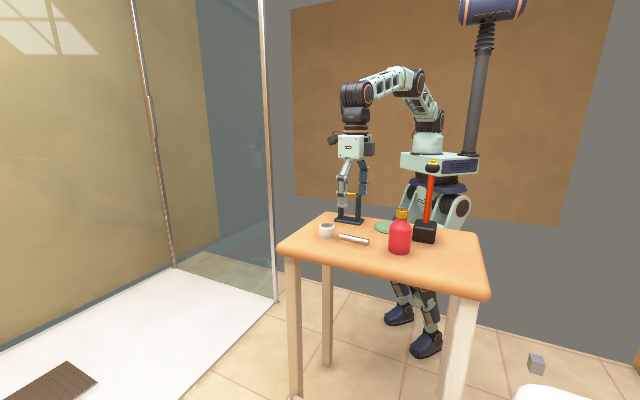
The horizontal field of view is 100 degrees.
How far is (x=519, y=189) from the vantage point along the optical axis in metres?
3.246

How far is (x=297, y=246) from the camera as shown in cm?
83.5

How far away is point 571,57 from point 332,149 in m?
2.868

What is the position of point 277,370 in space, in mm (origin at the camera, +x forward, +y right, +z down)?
(1319, -210, 841)

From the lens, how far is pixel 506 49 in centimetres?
298.3

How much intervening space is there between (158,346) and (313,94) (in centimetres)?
364.0

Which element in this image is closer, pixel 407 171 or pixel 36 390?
pixel 36 390

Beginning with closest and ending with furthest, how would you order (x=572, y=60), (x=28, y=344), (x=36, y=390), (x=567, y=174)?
(x=36, y=390)
(x=28, y=344)
(x=572, y=60)
(x=567, y=174)

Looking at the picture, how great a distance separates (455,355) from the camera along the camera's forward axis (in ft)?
2.324

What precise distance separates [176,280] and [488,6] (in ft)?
7.914

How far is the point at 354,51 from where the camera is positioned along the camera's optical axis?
12.043 feet

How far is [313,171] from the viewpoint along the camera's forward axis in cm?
439.0

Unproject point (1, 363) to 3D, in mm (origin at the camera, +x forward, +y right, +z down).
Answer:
(1336, -1591, 817)

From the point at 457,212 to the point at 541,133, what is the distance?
9.060 feet

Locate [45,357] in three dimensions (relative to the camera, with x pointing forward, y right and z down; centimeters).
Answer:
(137.1, -140.7, 80.7)

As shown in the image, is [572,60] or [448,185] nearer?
[448,185]

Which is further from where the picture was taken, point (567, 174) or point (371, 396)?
point (567, 174)

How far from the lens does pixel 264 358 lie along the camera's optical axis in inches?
54.60

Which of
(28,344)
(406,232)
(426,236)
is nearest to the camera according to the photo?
(406,232)

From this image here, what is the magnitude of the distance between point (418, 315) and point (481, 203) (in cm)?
238.6

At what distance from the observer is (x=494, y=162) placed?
10.789 feet

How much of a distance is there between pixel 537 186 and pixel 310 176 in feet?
9.913

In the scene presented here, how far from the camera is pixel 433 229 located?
2.726 ft
